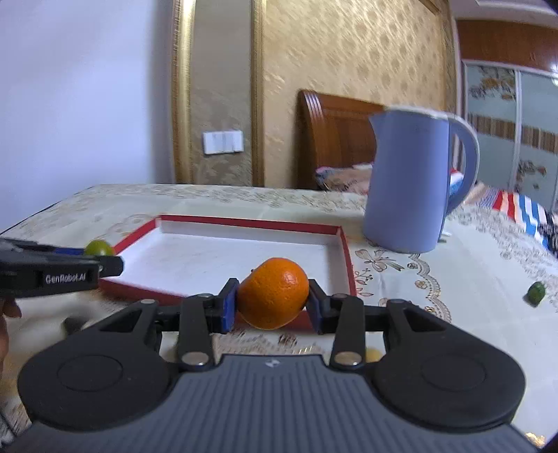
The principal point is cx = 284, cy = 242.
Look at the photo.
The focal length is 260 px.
> With the camera at the origin and axes x right, y down, z forward, what are the coordinates of the kettle in mm?
(219, -31, 373)
